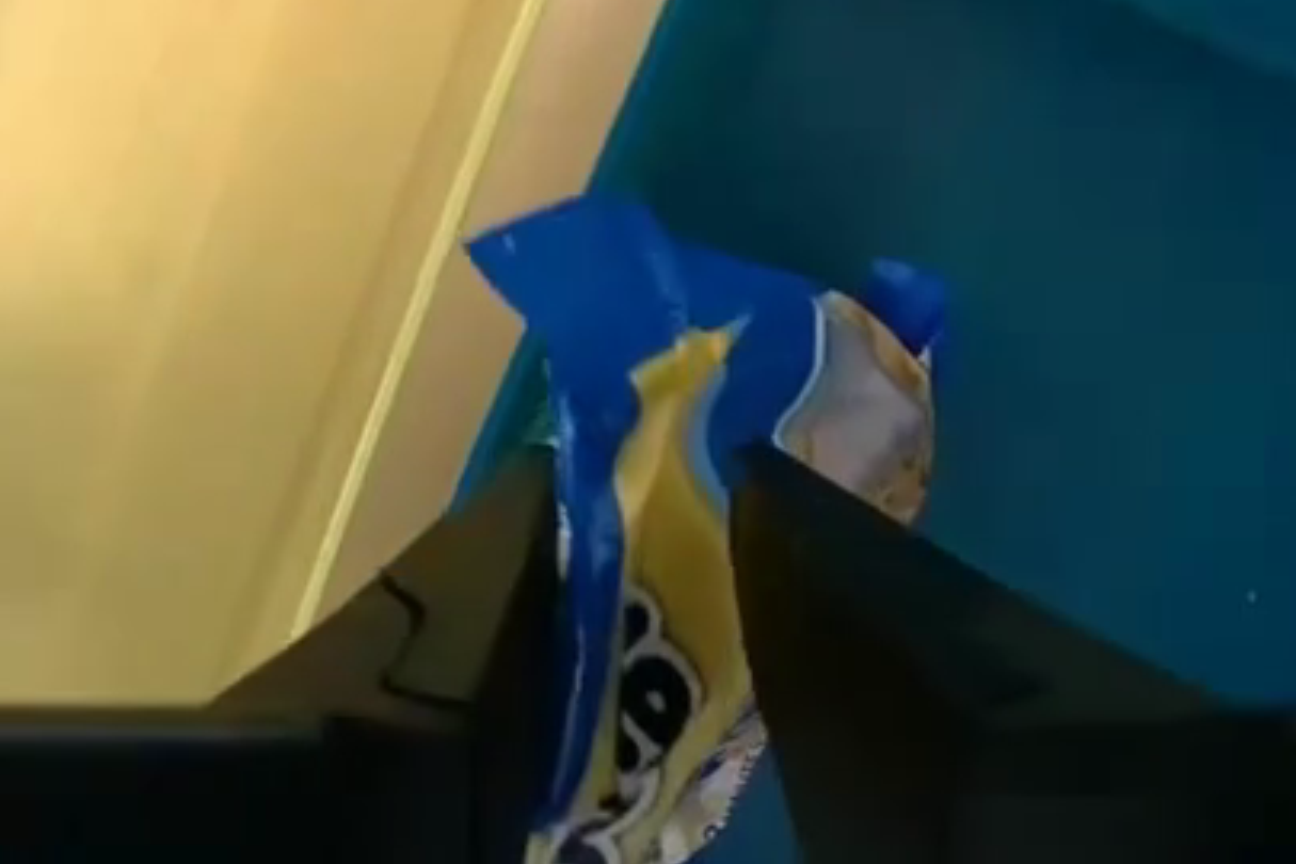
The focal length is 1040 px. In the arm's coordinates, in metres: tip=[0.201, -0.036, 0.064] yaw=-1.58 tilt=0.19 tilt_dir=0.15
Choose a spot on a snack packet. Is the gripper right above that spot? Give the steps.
Snack packet: pixel (651, 558)
Going straight down, the gripper lands at: (652, 485)
Gap right in the image ≈ -0.002 m
Gap up in the image ≈ 0.000 m
Image right, in the arm's axes = (cos(yaw), sin(yaw)) = (cos(-1.58), sin(-1.58)) = (-0.009, -1.000)
Image up, in the arm's axes = (-sin(yaw), cos(yaw)) = (1.000, -0.009)
Move = gap right × image right + gap up × image up = -0.002 × (-0.009, -1.000) + 0.000 × (1.000, -0.009) = (0.000, 0.002) m
Target = tip + move = (0.201, -0.036) + (0.000, 0.002) = (0.201, -0.034) m
Distance to move = √(0.000² + 0.002²) = 0.002 m
Lined up (within 0.02 m)? 0.002 < 0.02, so yes
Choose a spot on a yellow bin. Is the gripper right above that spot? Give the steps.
Yellow bin: pixel (72, 136)
Going straight down, the gripper lands at: (652, 485)
Gap right in the image ≈ -0.101 m
Gap up in the image ≈ 0.037 m
Image right, in the arm's axes = (cos(yaw), sin(yaw)) = (cos(-1.58), sin(-1.58)) = (-0.009, -1.000)
Image up, in the arm's axes = (-sin(yaw), cos(yaw)) = (1.000, -0.009)
Move = gap right × image right + gap up × image up = -0.101 × (-0.009, -1.000) + 0.037 × (1.000, -0.009) = (0.038, 0.101) m
Target = tip + move = (0.201, -0.036) + (0.038, 0.101) = (0.239, 0.065) m
Distance to move = √(0.038² + 0.101²) = 0.108 m
Lined up (within 0.02 m)? 0.108 ≥ 0.02, so no
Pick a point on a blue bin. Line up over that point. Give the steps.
Blue bin: pixel (1124, 328)
Going straight down, the gripper lands at: (652, 485)
Gap right in the image ≈ 0.089 m
Gap up in the image ≈ 0.002 m
Image right, in the arm's axes = (cos(yaw), sin(yaw)) = (cos(-1.58), sin(-1.58)) = (-0.009, -1.000)
Image up, in the arm's axes = (-sin(yaw), cos(yaw)) = (1.000, -0.009)
Move = gap right × image right + gap up × image up = 0.089 × (-0.009, -1.000) + 0.002 × (1.000, -0.009) = (0.001, -0.089) m
Target = tip + move = (0.201, -0.036) + (0.001, -0.089) = (0.202, -0.125) m
Distance to move = √(0.001² + (-0.089)²) = 0.089 m
Lined up before the move (within 0.02 m)? 0.089 ≥ 0.02, so no
